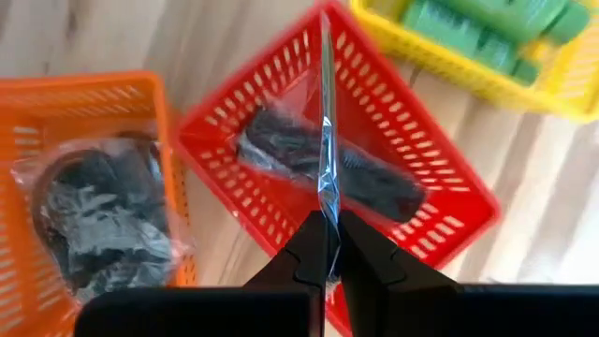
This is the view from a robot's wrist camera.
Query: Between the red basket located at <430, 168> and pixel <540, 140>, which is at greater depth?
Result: pixel <540, 140>
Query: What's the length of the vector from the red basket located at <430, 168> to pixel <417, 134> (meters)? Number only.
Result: 0.026
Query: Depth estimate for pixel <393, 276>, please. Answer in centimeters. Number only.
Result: 6.1
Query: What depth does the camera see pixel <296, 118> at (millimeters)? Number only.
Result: 192
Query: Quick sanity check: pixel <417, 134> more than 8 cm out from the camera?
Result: Yep.
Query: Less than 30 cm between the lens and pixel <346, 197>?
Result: Yep.
